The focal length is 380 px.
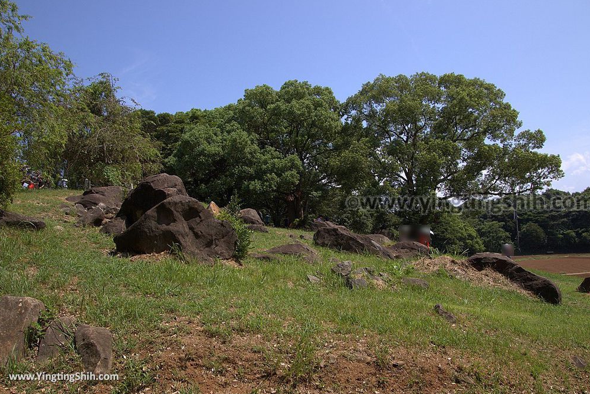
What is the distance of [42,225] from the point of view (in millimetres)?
8216

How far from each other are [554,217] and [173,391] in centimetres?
5595

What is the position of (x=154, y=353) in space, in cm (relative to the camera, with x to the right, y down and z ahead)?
(-148, 164, 401)

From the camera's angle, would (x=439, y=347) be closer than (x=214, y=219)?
Yes

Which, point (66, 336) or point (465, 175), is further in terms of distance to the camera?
point (465, 175)

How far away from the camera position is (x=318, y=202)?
89.5 ft

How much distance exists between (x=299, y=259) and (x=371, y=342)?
4.39 metres

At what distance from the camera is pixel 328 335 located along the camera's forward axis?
4.83 meters

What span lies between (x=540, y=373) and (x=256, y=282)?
4.33 m

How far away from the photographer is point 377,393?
398cm

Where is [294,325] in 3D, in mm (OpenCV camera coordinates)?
(-4, 1669, 4930)

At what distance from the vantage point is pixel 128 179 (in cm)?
2227

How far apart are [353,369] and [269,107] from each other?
21.4m

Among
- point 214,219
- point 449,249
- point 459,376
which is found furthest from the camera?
point 449,249

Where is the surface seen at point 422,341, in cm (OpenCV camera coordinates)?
(169, 191, 505)

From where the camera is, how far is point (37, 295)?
184 inches

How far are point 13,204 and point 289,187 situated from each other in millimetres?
14369

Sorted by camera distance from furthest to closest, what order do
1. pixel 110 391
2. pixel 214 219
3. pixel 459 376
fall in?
pixel 214 219 → pixel 459 376 → pixel 110 391

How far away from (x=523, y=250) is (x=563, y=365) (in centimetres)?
5142

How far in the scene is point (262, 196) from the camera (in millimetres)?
23091

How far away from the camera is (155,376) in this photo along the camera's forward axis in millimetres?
3707

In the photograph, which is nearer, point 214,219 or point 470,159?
point 214,219

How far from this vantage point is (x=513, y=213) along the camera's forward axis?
49534mm
